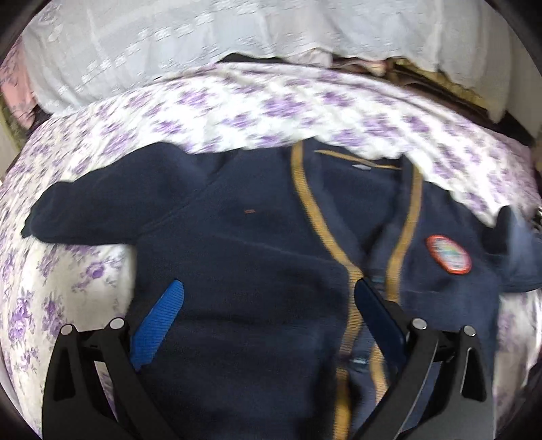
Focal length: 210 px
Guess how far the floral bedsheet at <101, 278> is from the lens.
about 13.4 centimetres

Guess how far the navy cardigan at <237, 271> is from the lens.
about 13.4 centimetres

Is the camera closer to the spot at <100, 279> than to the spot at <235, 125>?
yes

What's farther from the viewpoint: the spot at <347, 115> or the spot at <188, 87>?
the spot at <188, 87>

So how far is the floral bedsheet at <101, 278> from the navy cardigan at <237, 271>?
about 12.6 centimetres

